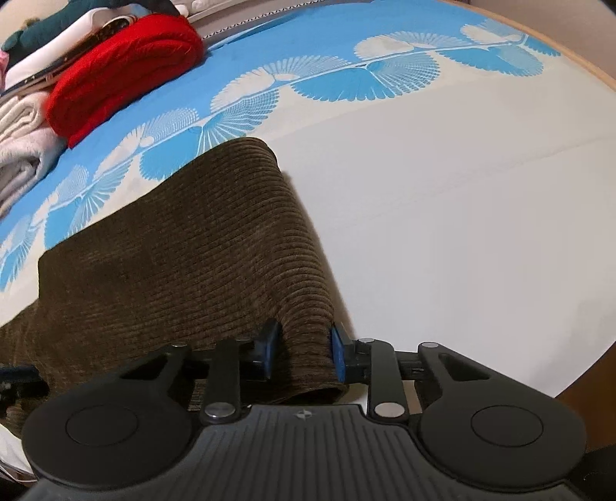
Q1. What's the camera depth reading for the bed sheet at pixel 442,215?
A: 23.8 cm
B: 43.6 cm
A1. A

Q2. What is the distance between the camera and the red knit at pixel 123,73?
A: 33.2 cm
B: 17.2 cm
C: 63.9 cm
D: 8.9 cm
A2. C

Q3. Is point 515,354 out past 8 cm from the camera?
A: Yes
B: No
A3. A

